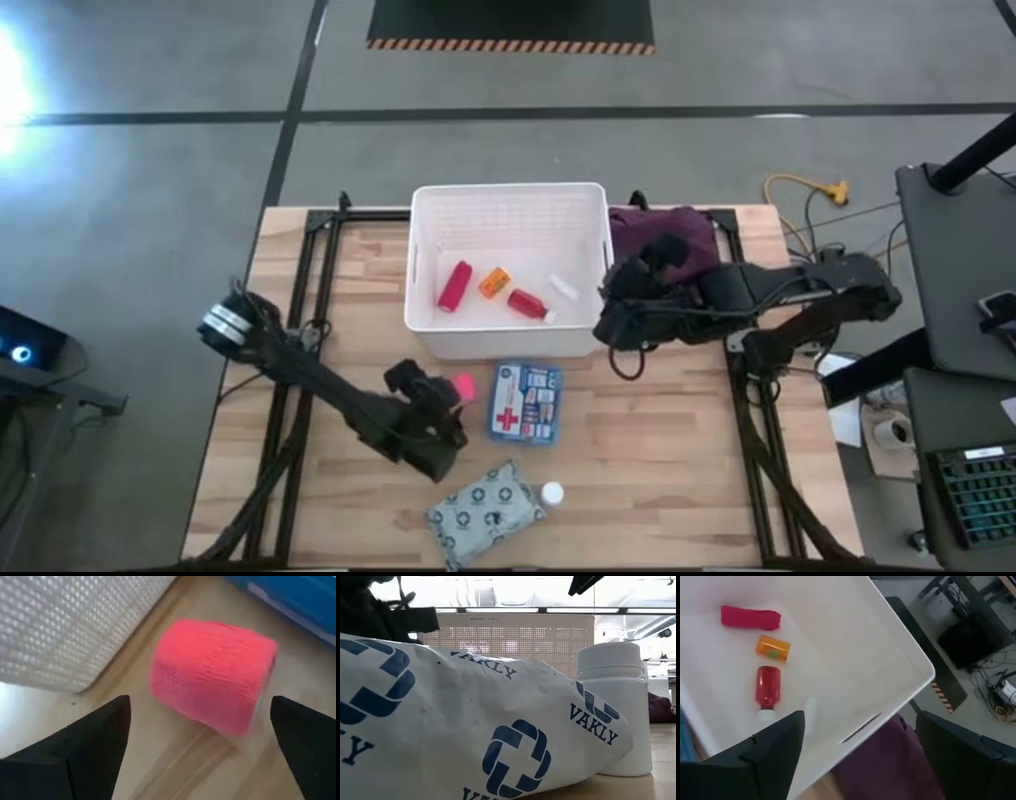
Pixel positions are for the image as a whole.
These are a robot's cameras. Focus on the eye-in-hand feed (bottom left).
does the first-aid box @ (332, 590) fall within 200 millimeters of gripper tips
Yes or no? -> yes
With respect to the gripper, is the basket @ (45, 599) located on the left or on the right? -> left
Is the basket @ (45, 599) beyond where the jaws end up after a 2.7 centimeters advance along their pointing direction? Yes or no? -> no
